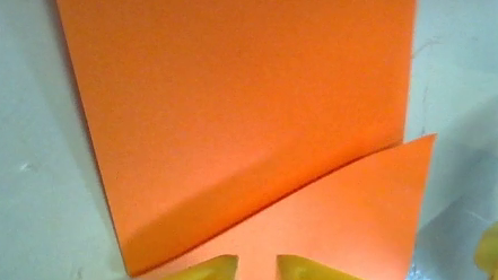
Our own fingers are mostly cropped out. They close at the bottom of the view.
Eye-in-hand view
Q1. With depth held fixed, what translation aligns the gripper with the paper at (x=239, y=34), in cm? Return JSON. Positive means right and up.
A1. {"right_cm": -0.4, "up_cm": 4.5}

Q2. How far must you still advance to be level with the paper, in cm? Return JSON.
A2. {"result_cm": 2.5}

